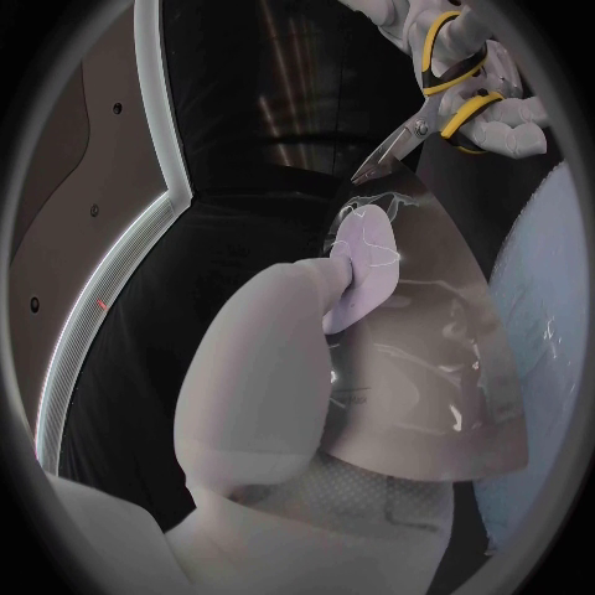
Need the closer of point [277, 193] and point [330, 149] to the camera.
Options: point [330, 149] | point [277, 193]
point [330, 149]
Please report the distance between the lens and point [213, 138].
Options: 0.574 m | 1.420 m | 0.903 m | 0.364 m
0.903 m
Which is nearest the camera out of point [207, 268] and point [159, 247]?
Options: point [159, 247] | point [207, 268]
point [207, 268]
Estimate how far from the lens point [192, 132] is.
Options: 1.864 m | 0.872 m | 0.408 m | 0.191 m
0.872 m
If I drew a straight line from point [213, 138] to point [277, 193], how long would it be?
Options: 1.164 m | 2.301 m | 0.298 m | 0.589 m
0.589 m
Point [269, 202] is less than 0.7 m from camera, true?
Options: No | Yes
No
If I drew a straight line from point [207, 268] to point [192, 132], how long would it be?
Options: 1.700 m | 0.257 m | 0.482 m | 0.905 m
0.905 m
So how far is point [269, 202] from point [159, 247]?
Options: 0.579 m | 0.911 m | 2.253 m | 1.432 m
0.911 m
